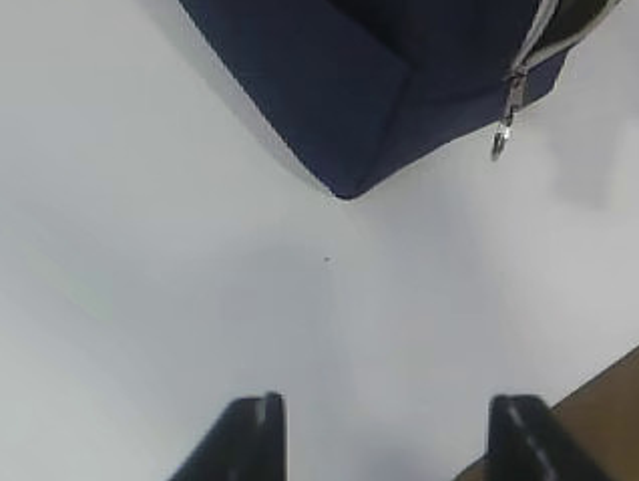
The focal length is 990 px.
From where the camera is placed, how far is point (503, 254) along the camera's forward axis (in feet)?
1.645

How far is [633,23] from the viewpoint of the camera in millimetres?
554

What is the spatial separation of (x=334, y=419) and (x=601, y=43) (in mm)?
260

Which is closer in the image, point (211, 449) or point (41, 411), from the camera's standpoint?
point (211, 449)

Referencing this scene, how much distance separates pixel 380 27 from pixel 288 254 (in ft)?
0.459

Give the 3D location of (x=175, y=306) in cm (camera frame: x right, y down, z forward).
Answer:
(-6.8, 3.1, 47.3)

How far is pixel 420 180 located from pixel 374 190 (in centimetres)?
2.5

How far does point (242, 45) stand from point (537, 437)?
38.3cm

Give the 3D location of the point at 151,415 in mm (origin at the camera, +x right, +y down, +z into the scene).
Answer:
(-76, 79, 456)

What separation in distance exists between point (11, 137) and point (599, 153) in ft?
0.994

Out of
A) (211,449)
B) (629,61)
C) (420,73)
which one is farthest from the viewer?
(629,61)

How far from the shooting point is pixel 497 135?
513 mm

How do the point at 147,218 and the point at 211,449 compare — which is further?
the point at 147,218

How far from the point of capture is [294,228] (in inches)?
19.37

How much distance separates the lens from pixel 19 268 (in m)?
0.469

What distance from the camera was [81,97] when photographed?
499 mm

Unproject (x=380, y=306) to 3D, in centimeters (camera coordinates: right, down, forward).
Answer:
(3.0, 3.3, 48.5)

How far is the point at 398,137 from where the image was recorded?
1.439 ft

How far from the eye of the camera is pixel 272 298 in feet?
1.573

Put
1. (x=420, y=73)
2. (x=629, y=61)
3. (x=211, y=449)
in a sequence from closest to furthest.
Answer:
(x=211, y=449)
(x=420, y=73)
(x=629, y=61)

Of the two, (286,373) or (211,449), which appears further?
(286,373)

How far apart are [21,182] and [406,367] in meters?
0.205

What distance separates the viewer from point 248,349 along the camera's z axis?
1.544 feet
